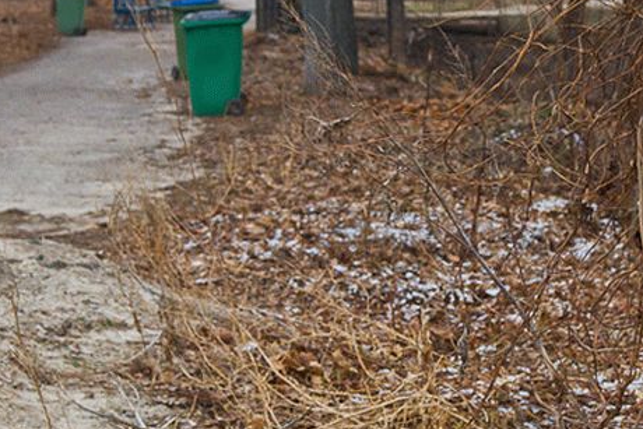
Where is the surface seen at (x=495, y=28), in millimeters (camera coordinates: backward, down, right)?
(-16296, -2168, 2027)

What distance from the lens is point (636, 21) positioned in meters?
3.08

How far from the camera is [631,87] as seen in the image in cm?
305

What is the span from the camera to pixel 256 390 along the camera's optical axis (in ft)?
17.7

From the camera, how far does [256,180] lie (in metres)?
10.4

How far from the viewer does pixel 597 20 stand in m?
3.39

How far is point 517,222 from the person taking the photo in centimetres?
827

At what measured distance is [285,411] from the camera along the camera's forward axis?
5319 mm

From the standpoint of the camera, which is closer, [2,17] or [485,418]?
[485,418]

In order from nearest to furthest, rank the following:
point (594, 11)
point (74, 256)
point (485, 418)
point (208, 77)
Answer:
point (594, 11)
point (485, 418)
point (74, 256)
point (208, 77)

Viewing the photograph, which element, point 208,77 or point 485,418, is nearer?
point 485,418

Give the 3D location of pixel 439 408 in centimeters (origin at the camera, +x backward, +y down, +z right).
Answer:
(-504, 69, 42)

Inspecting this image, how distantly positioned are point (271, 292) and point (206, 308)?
3.15 ft

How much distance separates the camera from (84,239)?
29.4ft

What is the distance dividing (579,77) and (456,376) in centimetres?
256

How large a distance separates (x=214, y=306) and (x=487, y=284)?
146 cm

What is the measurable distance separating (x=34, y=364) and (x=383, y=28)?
16600mm

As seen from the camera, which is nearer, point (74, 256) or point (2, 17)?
point (74, 256)

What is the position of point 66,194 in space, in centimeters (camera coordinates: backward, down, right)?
(-1071, -15, -191)

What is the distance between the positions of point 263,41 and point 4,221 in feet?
44.1

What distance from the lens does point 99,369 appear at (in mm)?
5813

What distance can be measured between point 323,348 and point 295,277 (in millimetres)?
1720

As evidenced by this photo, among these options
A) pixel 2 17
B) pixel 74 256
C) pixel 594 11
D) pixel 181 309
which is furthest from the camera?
pixel 2 17
